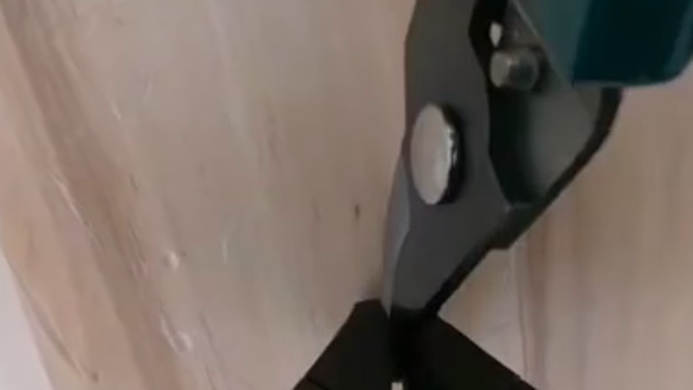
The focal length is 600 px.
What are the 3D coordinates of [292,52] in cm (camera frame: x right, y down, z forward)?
(-0.9, -2.3, 9.9)

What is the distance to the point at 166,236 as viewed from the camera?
0.356 feet

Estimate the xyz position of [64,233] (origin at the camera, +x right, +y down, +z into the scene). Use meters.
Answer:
(-0.052, 0.007, 0.109)

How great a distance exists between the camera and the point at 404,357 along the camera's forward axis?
90mm

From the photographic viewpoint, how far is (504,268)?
108mm

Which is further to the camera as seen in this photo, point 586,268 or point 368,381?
point 586,268

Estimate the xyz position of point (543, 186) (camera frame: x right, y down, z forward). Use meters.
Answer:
(0.021, -0.001, 0.064)

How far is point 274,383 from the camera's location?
0.116 meters

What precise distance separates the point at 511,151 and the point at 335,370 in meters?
0.035

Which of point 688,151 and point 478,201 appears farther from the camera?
point 688,151

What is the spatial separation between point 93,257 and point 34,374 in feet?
0.099

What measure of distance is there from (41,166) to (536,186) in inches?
3.33

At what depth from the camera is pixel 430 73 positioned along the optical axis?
0.079 meters

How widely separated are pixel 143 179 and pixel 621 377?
0.096 meters

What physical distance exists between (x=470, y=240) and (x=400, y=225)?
19mm

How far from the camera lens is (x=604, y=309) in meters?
0.109

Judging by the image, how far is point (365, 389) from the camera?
0.072 m

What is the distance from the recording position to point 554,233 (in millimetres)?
106

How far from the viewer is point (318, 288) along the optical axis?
0.110 metres

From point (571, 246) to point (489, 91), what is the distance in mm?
50

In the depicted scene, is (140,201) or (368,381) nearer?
(368,381)
